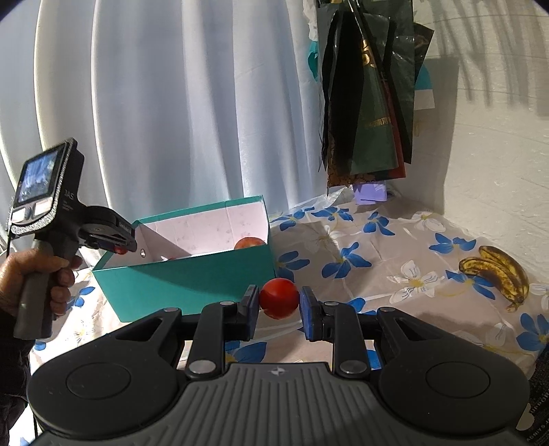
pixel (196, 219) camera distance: 51 cm
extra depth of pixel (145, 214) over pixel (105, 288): 23 cm
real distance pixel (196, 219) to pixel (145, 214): 16 cm
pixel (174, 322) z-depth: 8 cm
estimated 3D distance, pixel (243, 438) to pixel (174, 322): 5 cm
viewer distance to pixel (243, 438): 3 cm
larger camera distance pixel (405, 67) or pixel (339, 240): pixel (339, 240)
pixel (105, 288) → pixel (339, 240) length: 44 cm
